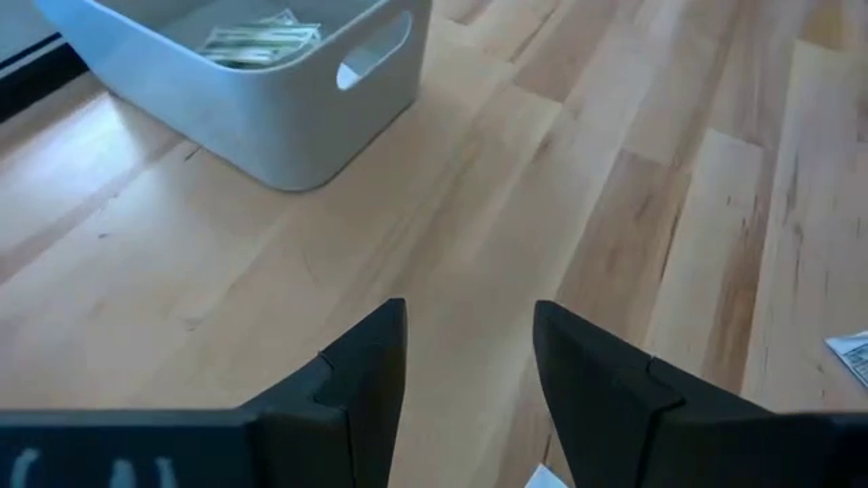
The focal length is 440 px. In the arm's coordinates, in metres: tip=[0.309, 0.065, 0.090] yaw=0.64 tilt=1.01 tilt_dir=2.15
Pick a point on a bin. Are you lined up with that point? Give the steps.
Bin: pixel (281, 119)
Going straight down, the gripper lands at: (444, 425)
Gap right in the image ≈ -0.076 m
Gap up in the image ≈ 0.106 m
Image right, in the arm's axes = (cos(yaw), sin(yaw)) = (cos(0.64), sin(0.64)) = (0.802, 0.597)
Image up, in the arm's axes = (-sin(yaw), cos(yaw)) = (-0.597, 0.802)
Move = gap right × image right + gap up × image up = -0.076 × (0.802, 0.597) + 0.106 × (-0.597, 0.802) = (-0.124, 0.040) m
New position = tip + move = (0.309, 0.065) + (-0.124, 0.040) = (0.185, 0.105) m
Distance to move = √((-0.124)² + 0.040²) = 0.130 m
Lined up (within 0.02 m)? 0.130 ≥ 0.02, so no
